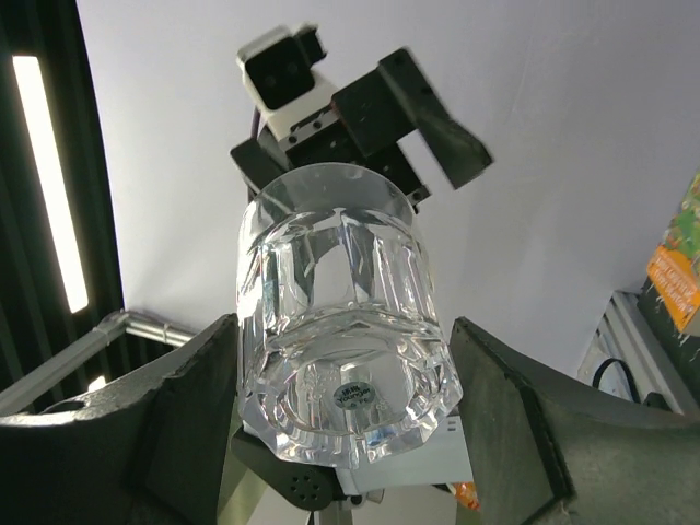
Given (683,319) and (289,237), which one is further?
(683,319)

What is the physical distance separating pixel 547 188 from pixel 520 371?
580 mm

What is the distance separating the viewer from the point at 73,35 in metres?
1.891

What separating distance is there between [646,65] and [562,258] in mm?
268

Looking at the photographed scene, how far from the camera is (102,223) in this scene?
2.276m

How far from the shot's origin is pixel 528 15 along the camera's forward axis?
52.0cm

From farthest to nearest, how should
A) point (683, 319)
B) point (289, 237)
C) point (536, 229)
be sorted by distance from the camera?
point (536, 229) → point (683, 319) → point (289, 237)

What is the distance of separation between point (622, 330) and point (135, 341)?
9.244ft

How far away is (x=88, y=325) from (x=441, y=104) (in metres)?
2.613

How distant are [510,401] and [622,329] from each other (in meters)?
0.607

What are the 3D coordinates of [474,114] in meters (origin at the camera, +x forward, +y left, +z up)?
(0.587, -0.165, 0.210)

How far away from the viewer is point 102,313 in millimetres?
2423

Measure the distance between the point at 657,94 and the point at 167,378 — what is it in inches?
25.11

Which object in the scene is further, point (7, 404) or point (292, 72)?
point (7, 404)

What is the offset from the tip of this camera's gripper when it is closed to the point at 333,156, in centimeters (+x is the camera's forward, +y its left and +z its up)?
(15.2, 1.3, 9.7)

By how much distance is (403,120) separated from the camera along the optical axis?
0.929 feet

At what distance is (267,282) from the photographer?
0.449 ft

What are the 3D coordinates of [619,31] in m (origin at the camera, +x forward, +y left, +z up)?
(0.502, -0.314, 0.280)

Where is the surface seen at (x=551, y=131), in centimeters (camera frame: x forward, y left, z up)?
(57.0, -26.4, 18.1)

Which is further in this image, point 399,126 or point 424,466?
point 424,466

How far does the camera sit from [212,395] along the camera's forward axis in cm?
9.8

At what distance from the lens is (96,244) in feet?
7.459

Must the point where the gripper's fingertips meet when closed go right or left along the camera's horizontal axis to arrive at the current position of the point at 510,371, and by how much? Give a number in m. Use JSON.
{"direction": "right", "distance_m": 0.035}

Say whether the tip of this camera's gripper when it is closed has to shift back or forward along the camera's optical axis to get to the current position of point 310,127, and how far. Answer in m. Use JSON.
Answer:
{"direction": "forward", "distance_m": 0.140}

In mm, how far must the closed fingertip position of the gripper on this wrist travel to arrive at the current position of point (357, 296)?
27

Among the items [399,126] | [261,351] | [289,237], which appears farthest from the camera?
[399,126]

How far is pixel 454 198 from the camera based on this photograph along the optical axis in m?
0.647
